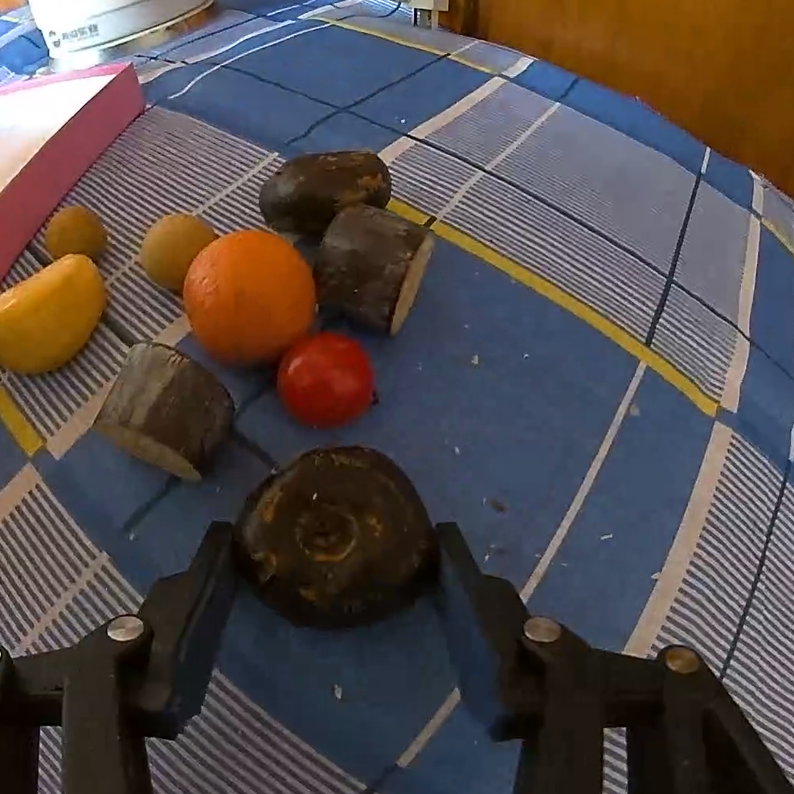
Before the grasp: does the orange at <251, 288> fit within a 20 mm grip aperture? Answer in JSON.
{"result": false}

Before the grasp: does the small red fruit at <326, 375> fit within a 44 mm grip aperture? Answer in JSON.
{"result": true}

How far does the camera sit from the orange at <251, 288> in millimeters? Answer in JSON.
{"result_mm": 129}

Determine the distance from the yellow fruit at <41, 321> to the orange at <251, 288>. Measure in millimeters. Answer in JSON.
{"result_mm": 71}

